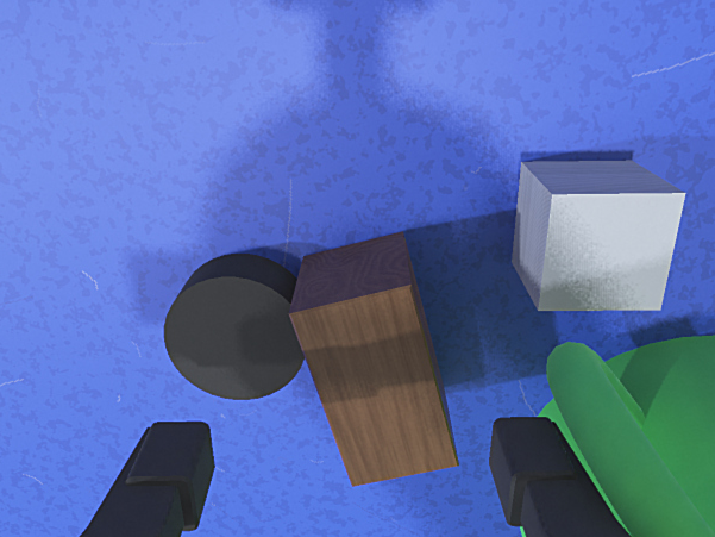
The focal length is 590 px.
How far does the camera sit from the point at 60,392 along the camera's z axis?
16.0 cm

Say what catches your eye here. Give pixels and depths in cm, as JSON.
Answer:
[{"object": "cube", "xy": [595, 235], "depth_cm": 11.3}, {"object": "block", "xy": [374, 360], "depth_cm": 11.9}, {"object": "cap", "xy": [234, 328], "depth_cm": 13.5}]

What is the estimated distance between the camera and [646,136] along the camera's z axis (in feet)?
0.42

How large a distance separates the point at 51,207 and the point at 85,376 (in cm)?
4.7

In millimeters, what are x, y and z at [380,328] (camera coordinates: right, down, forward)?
(4, 12, 116)

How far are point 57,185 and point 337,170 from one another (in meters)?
0.06

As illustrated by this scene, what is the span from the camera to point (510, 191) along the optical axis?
5.31 inches

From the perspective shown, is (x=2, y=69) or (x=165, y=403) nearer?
(x=2, y=69)

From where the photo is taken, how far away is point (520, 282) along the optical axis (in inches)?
5.68

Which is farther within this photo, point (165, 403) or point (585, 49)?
point (165, 403)

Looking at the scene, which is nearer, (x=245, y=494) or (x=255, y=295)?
(x=255, y=295)

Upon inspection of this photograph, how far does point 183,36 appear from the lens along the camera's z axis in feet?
0.40

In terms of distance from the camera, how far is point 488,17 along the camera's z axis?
120 mm

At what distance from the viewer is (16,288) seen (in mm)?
147

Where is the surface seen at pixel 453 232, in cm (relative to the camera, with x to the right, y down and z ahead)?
(2.3, -0.8, 13.9)

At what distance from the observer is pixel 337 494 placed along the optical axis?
173 mm

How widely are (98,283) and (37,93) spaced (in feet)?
0.15
